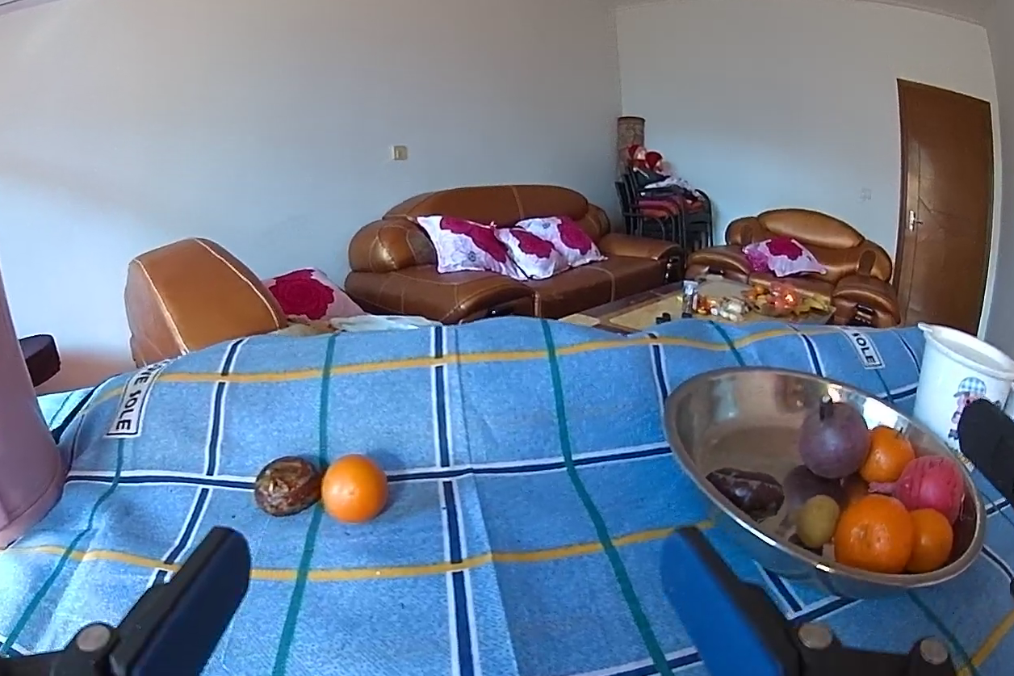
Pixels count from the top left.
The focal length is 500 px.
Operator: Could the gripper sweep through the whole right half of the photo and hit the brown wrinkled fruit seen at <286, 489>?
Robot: no
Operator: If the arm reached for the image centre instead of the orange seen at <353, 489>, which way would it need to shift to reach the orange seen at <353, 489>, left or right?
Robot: left
